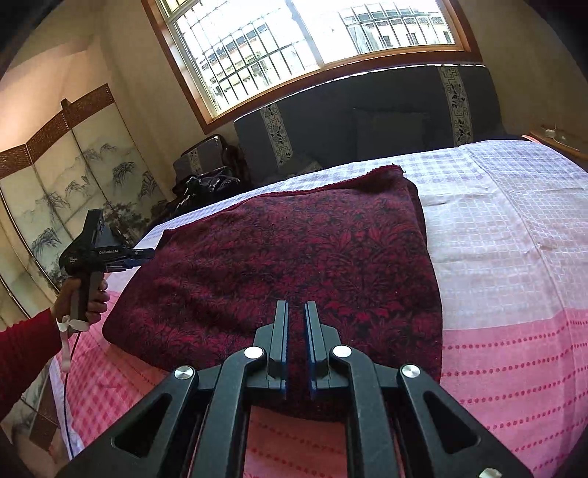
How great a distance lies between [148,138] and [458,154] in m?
2.274

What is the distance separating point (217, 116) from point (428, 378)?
1.861 meters

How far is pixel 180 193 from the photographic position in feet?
4.877

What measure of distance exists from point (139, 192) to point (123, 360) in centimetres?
195.6

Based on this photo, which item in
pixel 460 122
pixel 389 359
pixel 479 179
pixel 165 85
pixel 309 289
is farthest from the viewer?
pixel 165 85

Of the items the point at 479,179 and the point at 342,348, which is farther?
the point at 479,179

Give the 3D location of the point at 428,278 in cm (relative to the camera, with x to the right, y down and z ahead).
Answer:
(8.1, 1.6, 11.8)

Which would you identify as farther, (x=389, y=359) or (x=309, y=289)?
(x=309, y=289)

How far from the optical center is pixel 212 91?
1427 mm

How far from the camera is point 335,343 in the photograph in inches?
3.44

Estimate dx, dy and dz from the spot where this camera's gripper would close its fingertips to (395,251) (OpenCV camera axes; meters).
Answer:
(0.069, -0.036, 0.013)

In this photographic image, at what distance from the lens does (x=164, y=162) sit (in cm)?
179.0

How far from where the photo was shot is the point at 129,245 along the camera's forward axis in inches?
52.30

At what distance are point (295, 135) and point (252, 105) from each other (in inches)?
16.93

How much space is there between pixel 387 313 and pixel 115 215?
2.148m

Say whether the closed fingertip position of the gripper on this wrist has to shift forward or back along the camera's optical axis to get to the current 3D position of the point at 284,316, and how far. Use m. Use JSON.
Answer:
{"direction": "back", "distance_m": 0.025}

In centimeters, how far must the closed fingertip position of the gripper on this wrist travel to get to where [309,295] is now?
2.4

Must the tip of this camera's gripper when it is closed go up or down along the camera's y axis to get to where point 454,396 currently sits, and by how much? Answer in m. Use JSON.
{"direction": "down", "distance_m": 0.052}

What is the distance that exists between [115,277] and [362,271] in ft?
2.317

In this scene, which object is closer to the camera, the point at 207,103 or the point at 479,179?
the point at 479,179

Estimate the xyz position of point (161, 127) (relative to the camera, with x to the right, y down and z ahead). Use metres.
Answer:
(-1.146, -1.079, 1.533)

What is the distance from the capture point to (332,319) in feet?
0.423

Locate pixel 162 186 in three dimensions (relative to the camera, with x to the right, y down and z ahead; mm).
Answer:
(-1221, -605, 1830)

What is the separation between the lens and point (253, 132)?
121.8 centimetres

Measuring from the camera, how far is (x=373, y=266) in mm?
143

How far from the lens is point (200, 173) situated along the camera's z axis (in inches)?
59.31

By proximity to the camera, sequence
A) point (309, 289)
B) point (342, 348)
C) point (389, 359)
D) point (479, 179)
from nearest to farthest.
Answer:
point (342, 348) < point (389, 359) < point (309, 289) < point (479, 179)
